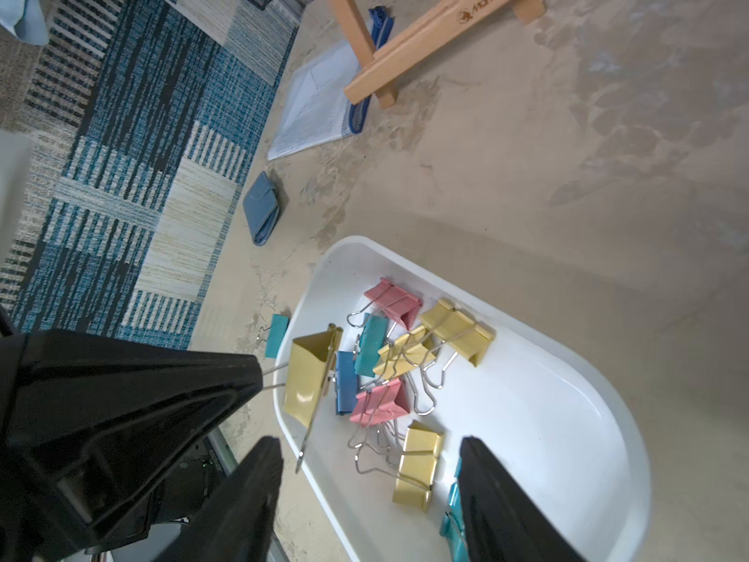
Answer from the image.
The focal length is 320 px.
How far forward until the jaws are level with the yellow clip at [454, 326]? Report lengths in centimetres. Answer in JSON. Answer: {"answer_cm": 13.4}
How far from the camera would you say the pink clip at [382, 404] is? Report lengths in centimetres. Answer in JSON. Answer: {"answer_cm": 25.5}
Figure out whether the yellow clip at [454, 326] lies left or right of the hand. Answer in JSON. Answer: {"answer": "right"}
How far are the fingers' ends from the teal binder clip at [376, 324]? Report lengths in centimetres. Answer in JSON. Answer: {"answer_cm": 19.1}
